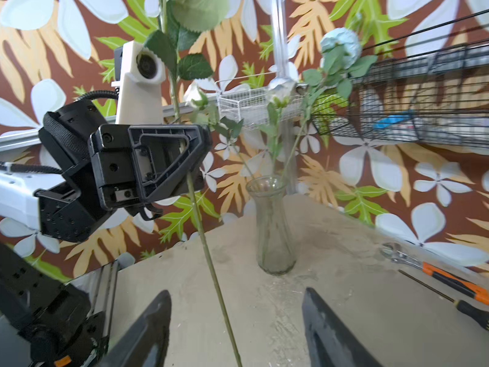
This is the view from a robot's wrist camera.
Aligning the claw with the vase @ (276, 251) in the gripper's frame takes 95 mm right and 266 mm down.
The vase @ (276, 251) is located 419 mm from the end effector's fingertips.
